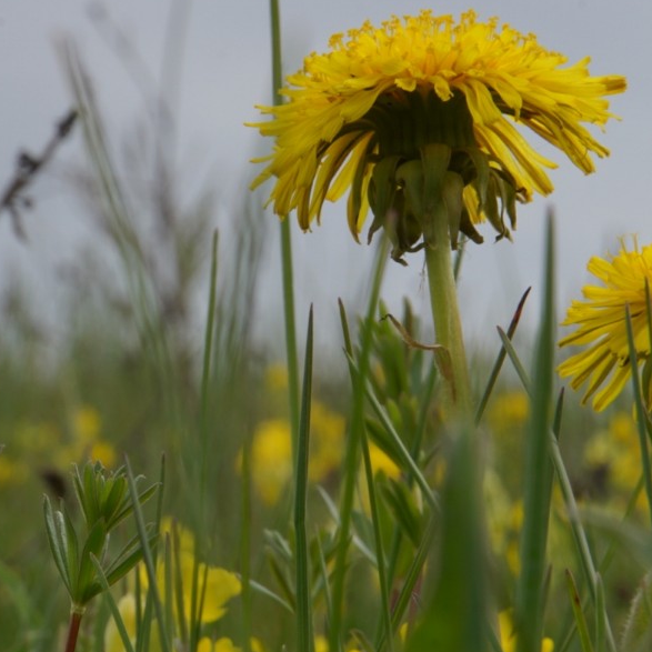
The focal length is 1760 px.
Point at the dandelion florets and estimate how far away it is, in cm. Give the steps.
Position in the image: (423, 110)
Opposite edges: (257, 159), (625, 84)
Span in the image = √((625 − 257)² + (159 − 84)²) = 376 px
Actual span ≈ 4.7 cm
Distance from the camera = focal length × actual span / span in the image = 1760 × 4.7 / 376 = 22.0 cm
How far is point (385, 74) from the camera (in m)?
0.21
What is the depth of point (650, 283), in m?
0.21
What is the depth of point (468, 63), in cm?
21.7
